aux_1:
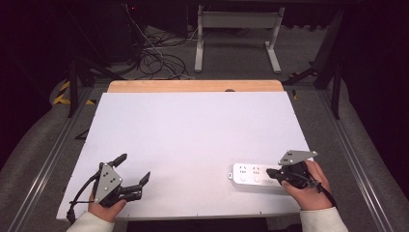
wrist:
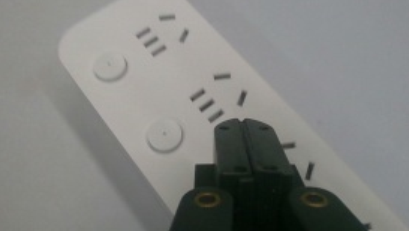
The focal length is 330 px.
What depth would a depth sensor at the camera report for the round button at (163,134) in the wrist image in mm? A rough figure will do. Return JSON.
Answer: {"result_mm": 135}
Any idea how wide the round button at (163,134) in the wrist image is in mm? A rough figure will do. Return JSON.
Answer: {"result_mm": 15}
